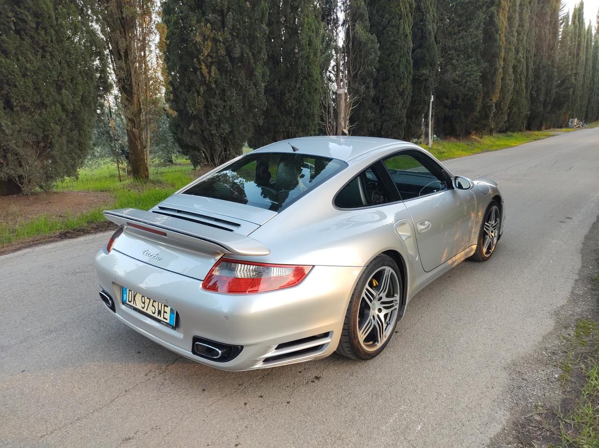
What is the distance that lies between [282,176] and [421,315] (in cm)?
167

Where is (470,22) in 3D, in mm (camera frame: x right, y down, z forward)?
(8667, -10220, 21547)

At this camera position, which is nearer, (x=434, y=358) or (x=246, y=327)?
(x=246, y=327)

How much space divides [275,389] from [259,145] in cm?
1050

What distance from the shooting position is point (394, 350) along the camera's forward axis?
3.05 m

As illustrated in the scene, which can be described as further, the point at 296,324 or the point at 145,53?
the point at 145,53

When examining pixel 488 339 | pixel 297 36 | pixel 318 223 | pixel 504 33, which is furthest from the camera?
pixel 504 33

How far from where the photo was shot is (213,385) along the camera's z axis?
8.61ft

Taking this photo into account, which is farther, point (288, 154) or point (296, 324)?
point (288, 154)

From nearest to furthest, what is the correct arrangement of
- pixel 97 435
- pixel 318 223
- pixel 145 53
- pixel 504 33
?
pixel 97 435 < pixel 318 223 < pixel 145 53 < pixel 504 33

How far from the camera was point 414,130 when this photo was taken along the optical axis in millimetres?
18656

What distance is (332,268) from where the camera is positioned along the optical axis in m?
2.48

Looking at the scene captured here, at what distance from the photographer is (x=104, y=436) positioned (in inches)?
86.2

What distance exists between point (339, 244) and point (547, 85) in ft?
148

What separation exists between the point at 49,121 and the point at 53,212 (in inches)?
58.7

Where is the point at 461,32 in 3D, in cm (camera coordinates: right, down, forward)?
(822, -972, 2155)

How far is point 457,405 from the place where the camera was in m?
2.45

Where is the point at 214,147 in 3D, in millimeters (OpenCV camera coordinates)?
(-2095, -1882, 10430)

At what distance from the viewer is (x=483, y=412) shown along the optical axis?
2383mm

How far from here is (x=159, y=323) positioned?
2.48 m

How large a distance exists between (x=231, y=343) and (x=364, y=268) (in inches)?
37.8

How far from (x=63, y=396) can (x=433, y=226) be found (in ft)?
9.36

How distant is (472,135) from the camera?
25.3 m
